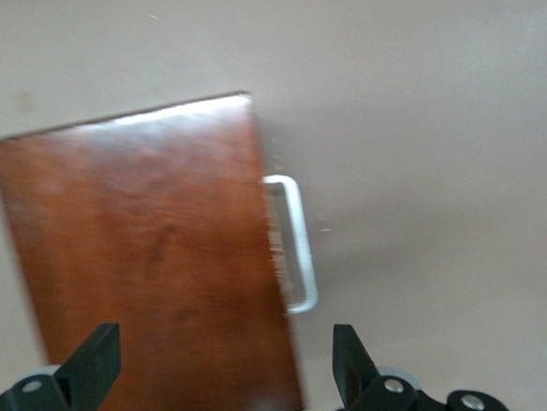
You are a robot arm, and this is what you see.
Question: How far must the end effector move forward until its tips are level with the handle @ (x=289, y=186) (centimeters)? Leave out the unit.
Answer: 41.1

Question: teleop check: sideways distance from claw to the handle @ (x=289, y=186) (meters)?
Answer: 0.072 to the right

